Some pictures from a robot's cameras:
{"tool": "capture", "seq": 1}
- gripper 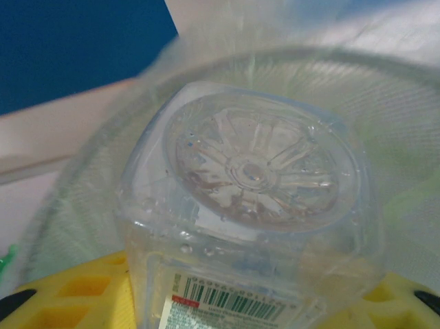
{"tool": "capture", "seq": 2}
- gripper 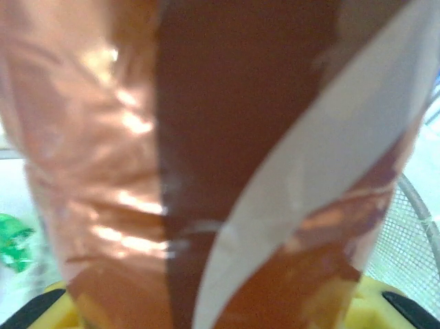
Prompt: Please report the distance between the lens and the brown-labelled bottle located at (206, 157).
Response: Its depth is about 56 mm.

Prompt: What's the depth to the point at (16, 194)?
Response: That's 504 mm.

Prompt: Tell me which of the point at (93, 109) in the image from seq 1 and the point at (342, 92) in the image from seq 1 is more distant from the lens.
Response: The point at (93, 109) in the image from seq 1 is deeper.

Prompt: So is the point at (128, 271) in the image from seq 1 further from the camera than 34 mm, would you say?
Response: Yes.

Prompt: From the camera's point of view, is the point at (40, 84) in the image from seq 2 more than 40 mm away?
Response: Yes.

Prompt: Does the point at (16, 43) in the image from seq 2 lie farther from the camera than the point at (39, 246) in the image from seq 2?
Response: No.

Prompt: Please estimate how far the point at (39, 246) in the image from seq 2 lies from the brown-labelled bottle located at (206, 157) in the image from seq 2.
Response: The distance is about 172 mm.

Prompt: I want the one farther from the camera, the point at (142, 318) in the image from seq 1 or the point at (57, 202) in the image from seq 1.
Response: Looks like the point at (57, 202) in the image from seq 1.

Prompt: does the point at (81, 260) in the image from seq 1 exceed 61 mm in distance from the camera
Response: Yes.

